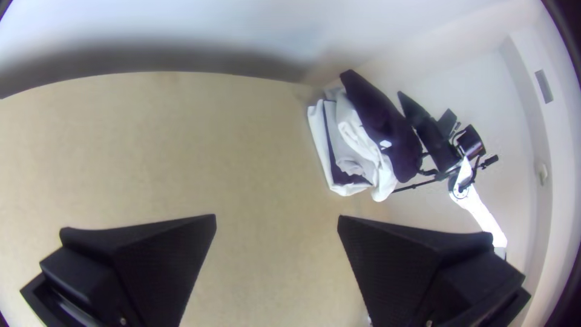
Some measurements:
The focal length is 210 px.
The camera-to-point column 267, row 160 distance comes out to 35 cm.
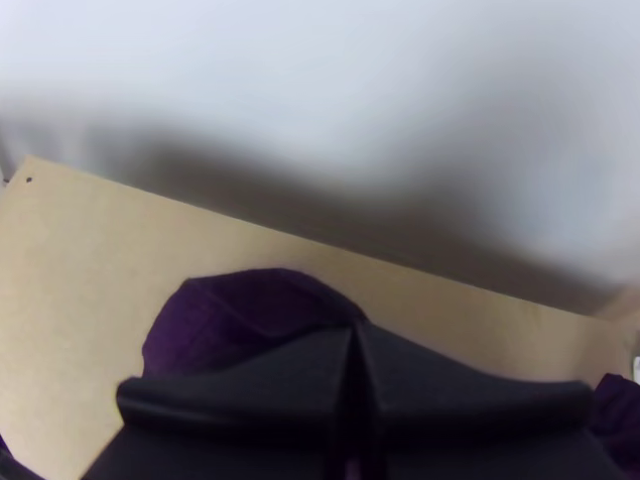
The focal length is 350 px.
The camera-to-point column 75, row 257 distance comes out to 23 cm.
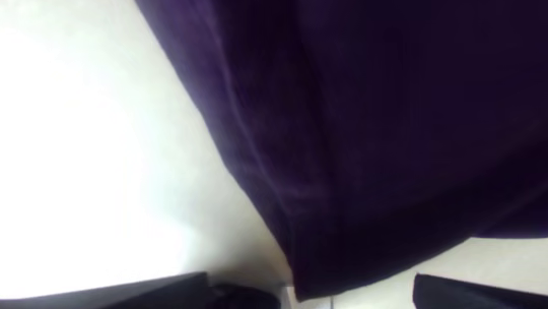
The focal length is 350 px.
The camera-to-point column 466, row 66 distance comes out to 9 cm.
